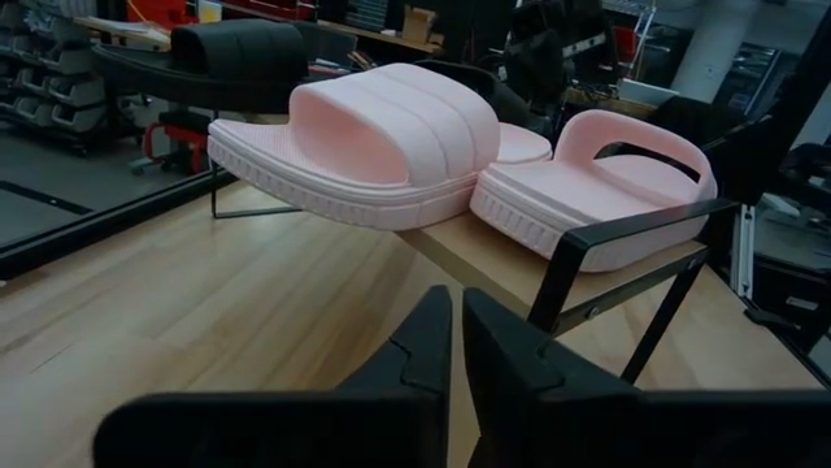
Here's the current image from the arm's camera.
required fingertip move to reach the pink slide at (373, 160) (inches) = 1 to the left, 1 up, 4 forward
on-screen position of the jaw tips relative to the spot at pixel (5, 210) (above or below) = below
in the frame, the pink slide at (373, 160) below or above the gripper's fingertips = above
